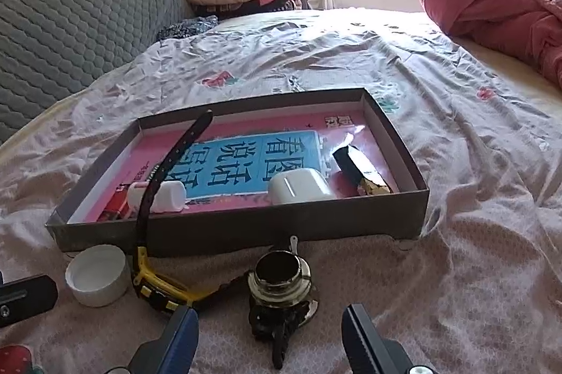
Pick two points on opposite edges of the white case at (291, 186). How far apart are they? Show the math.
Real size ≈ 4.4 cm
Edge pixels: (268, 189), (327, 182)
Apparent size = sqrt((327 - 268)^2 + (189 - 182)^2) = 59 px
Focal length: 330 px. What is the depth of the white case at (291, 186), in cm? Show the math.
Depth = focal length * real size / apparent size = 330 * 4.4 / 59 = 24.6 cm
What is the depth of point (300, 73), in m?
0.555
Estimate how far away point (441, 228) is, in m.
0.195
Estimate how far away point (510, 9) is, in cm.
57.8
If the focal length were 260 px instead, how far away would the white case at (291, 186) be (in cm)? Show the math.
Depth = focal length * real size / apparent size = 260 * 4.4 / 59 = 19.4 cm
